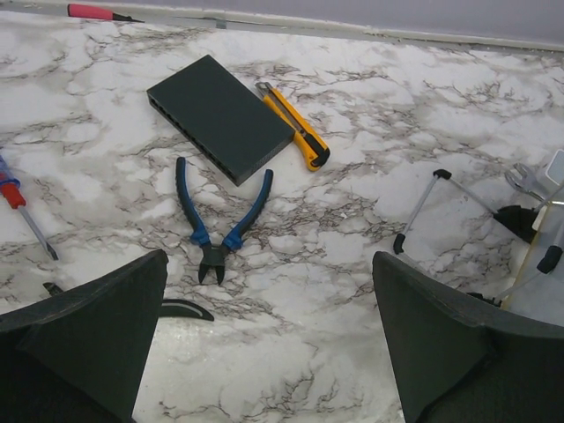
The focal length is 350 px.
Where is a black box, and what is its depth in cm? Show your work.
Position in the image: (233, 128)
Edges: (176, 73), (268, 160)
Apparent size = sqrt((268 - 176)^2 + (160 - 73)^2) = 127 px
Real size ≈ 16.1 cm
Distance = focal length * real size / apparent size = 350 * 16.1 / 127 = 44.4 cm
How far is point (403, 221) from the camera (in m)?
0.441
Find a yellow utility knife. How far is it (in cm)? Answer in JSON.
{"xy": [315, 152], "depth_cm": 43.1}
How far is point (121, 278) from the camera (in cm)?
10.8
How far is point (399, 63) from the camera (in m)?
0.553
